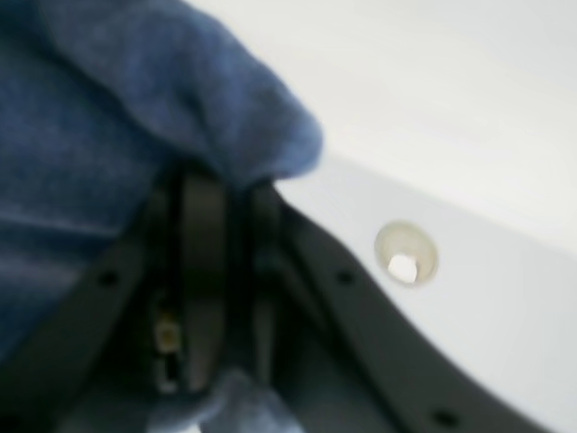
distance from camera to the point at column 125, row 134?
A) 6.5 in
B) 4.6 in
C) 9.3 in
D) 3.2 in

B)

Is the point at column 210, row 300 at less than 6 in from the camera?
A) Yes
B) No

A)

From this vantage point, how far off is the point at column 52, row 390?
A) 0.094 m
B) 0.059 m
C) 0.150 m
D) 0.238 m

B)

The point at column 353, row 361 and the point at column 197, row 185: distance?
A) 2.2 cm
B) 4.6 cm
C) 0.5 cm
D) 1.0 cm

B)

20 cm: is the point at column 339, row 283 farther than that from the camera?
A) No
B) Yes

A)

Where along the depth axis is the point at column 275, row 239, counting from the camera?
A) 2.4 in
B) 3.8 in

B)

